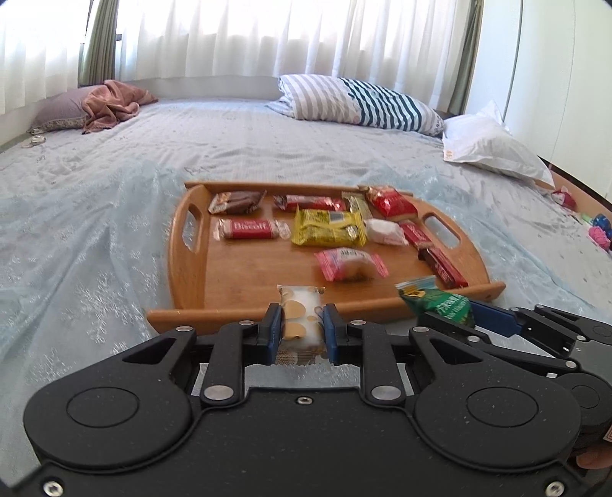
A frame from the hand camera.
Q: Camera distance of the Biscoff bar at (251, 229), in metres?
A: Roughly 0.324 metres.
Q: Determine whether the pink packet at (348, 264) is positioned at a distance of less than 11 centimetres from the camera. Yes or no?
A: no
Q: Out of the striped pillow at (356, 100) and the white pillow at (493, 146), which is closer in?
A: The white pillow is the nearer one.
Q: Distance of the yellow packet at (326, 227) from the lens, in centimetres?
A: Depth: 33.9 centimetres.
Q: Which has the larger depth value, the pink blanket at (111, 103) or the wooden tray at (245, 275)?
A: The pink blanket is deeper.
